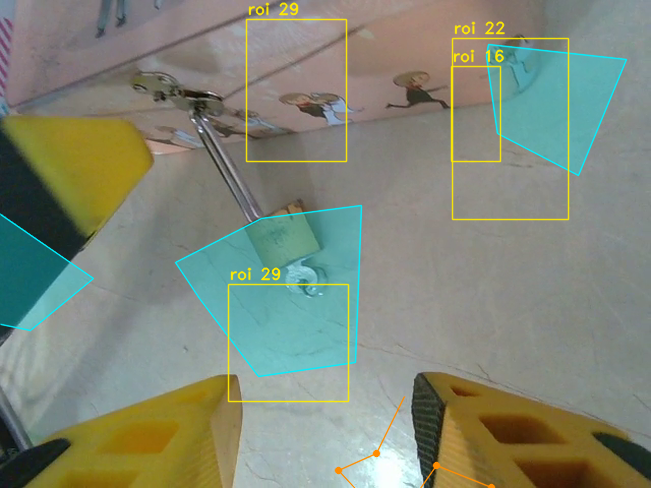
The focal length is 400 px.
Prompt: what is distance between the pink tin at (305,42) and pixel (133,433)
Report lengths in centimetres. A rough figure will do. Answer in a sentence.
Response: Measured point to point, the pink tin at (305,42) and pixel (133,433) are 11 centimeters apart.

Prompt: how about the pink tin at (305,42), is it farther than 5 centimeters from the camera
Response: yep

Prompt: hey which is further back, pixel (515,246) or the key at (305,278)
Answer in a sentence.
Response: Of the two, pixel (515,246) and the key at (305,278), the farther is the key at (305,278).

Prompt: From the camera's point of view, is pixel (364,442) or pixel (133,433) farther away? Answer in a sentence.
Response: Between pixel (133,433) and pixel (364,442), the more distant from the lens is pixel (364,442).

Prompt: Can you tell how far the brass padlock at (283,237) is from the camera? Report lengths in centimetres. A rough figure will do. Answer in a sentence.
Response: The brass padlock at (283,237) sits 18 centimeters from the camera.

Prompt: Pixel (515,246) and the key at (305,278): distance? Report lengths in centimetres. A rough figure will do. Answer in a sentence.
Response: A string stretched from pixel (515,246) to the key at (305,278) would measure 9 centimeters.

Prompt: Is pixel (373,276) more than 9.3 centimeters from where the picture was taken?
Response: yep

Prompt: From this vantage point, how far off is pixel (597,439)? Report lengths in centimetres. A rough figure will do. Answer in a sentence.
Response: In camera coordinates, pixel (597,439) has a depth of 6 centimeters.

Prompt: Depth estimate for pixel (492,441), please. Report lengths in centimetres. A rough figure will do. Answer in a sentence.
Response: From where the picture was taken, pixel (492,441) is about 6 centimeters away.

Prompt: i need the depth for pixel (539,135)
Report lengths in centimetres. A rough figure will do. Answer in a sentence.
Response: Measured from the camera, pixel (539,135) is 14 centimeters away.

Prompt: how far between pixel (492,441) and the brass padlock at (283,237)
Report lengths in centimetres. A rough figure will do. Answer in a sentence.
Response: distance from pixel (492,441) to the brass padlock at (283,237) is roughly 13 centimeters

